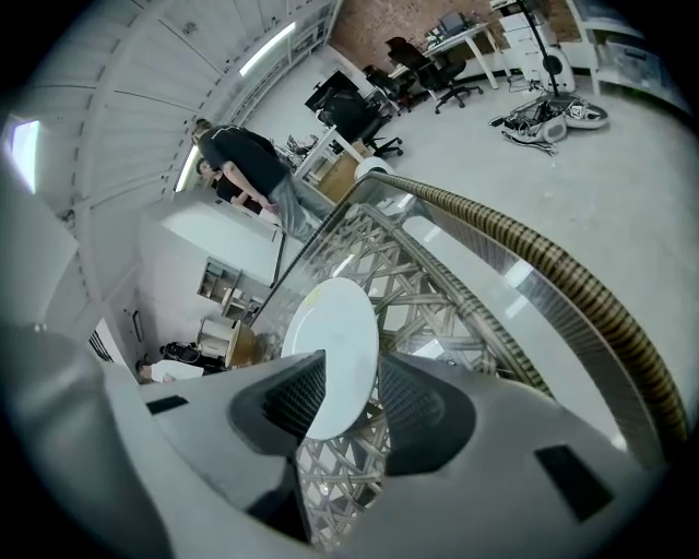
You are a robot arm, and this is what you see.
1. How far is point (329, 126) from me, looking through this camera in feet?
about 5.5 ft
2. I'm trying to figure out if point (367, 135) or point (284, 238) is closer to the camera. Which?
point (367, 135)
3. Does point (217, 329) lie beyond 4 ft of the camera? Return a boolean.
true
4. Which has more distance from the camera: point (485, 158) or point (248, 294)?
point (248, 294)
